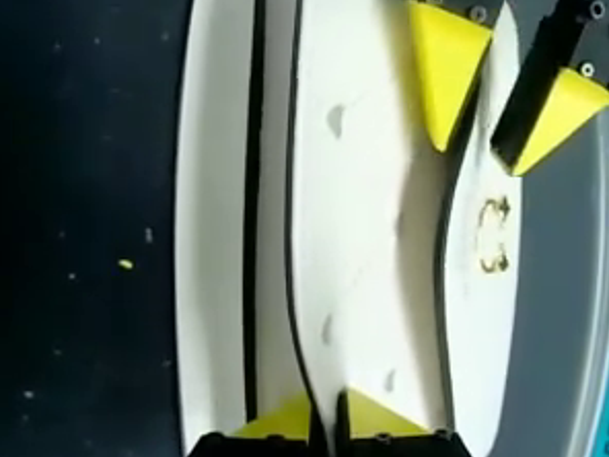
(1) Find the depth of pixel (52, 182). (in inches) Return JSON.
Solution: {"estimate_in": 3.9}
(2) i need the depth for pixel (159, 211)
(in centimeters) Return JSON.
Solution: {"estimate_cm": 11.9}
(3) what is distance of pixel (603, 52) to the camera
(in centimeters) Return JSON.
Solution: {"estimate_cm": 9.6}
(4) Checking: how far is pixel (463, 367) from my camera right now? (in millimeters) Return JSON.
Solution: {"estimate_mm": 139}
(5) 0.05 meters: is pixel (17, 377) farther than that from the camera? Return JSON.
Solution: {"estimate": true}
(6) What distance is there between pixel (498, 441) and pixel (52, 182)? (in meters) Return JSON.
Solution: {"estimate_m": 0.344}
